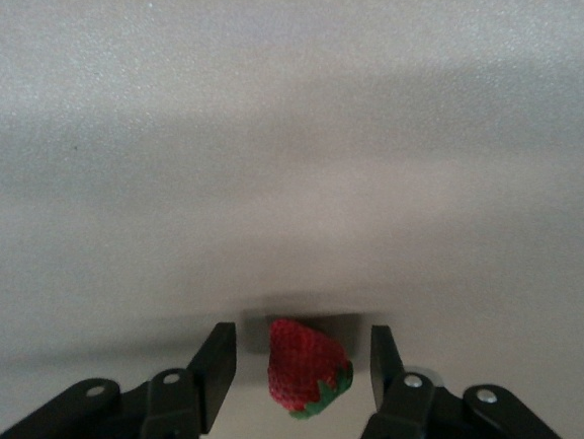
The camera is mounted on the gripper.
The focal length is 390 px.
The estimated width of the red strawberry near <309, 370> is 31 mm.
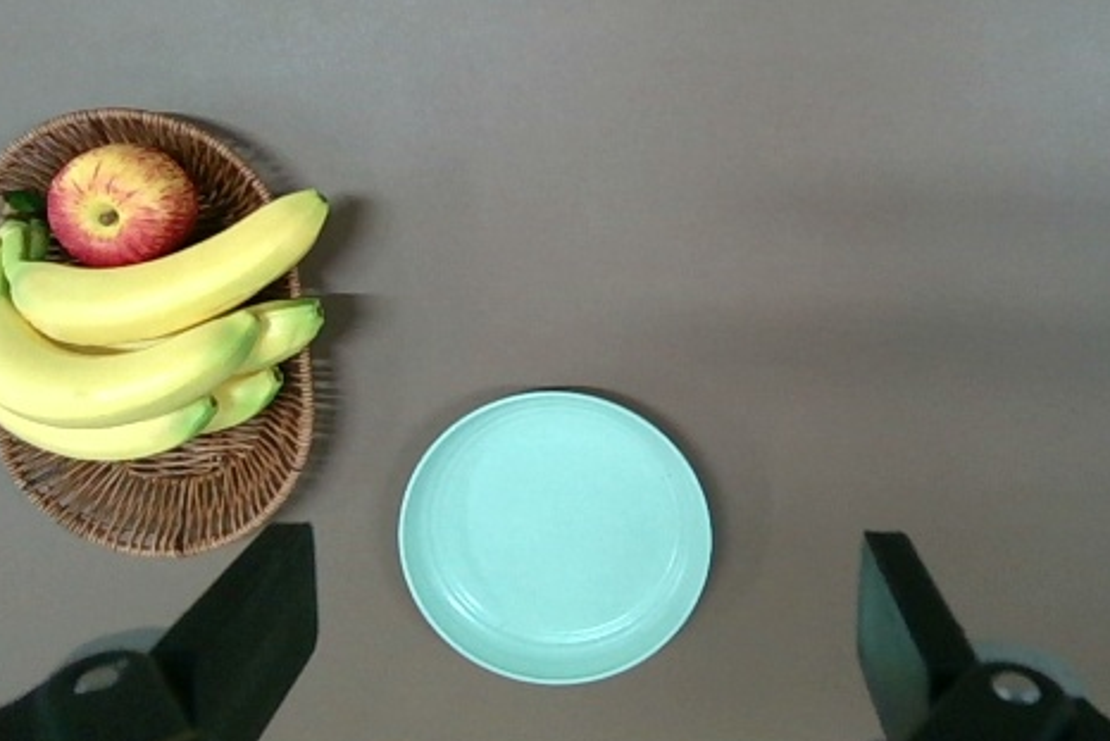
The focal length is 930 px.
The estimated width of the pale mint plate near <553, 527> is 200 mm.
